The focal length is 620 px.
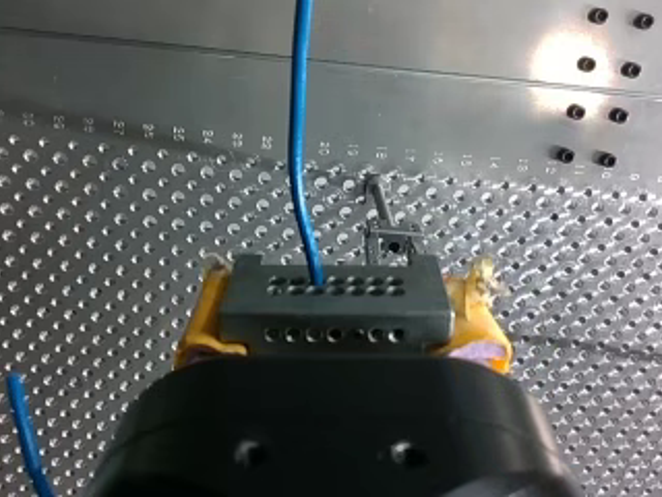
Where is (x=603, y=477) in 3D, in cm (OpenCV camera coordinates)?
(25.0, 21.0, 56.7)

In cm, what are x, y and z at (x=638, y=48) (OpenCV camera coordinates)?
(21.0, -13.6, 43.0)

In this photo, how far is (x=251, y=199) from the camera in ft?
1.55

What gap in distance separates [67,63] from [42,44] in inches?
0.76

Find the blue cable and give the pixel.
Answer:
(298, 135)

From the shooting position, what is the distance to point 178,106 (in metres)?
0.45

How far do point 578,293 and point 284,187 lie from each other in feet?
0.82

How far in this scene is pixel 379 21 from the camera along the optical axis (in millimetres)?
422

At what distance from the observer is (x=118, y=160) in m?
0.46

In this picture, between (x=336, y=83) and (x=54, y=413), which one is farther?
(x=54, y=413)

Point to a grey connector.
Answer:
(332,301)

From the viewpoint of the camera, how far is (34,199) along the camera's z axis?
1.560 feet

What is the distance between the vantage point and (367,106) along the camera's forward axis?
0.45m

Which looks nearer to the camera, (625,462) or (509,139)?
(509,139)

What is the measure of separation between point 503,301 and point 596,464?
7.62 inches

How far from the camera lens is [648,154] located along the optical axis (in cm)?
45.7

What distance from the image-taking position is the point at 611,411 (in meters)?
0.54

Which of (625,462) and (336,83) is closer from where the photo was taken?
(336,83)

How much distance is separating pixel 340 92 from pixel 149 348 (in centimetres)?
26.2
